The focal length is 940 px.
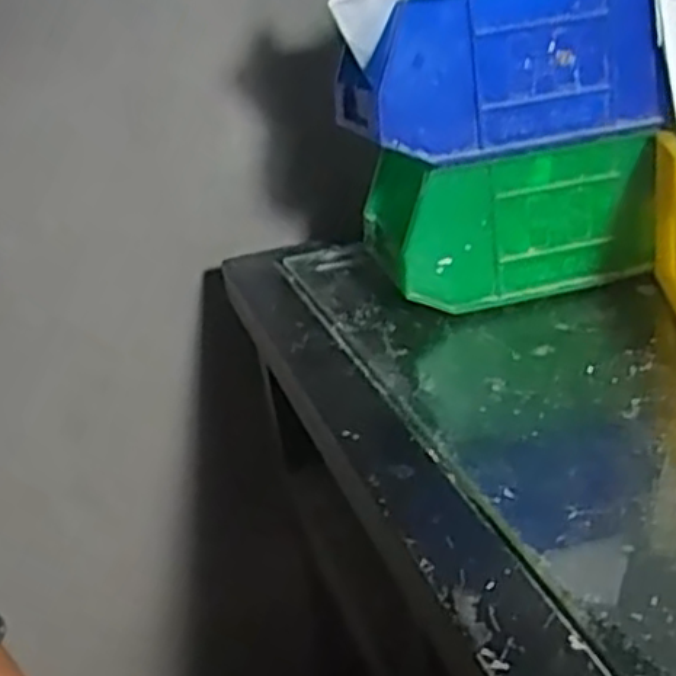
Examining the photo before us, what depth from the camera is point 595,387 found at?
0.44m

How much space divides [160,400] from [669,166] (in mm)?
470

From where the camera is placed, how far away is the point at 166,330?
77.8cm

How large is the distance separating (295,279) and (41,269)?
231 millimetres

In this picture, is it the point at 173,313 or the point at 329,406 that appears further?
the point at 173,313

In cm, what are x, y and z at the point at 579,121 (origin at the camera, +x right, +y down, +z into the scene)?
(12.8, -11.5, 49.9)

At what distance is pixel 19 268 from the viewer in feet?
2.42

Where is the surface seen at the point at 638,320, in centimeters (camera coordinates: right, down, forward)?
(16.4, -0.9, 50.5)

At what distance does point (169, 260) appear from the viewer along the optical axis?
30.09 inches

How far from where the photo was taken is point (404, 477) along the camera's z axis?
1.294 ft

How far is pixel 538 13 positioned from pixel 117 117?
0.36 meters

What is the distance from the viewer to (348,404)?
0.47 meters

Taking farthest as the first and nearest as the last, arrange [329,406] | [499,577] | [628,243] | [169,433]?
1. [169,433]
2. [628,243]
3. [329,406]
4. [499,577]

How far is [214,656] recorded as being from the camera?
80.2 cm

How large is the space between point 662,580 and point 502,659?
6.3cm

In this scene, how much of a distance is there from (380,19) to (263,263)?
0.788 ft

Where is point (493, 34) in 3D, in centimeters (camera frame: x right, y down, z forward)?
(7.7, -15.1, 46.9)

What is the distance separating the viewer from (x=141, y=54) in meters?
0.69

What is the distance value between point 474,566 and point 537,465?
2.61 inches

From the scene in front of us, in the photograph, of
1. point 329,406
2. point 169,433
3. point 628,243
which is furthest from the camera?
point 169,433

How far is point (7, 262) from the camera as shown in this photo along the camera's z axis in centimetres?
73.1

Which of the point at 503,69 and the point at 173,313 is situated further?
the point at 173,313

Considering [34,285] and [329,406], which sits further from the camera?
[34,285]
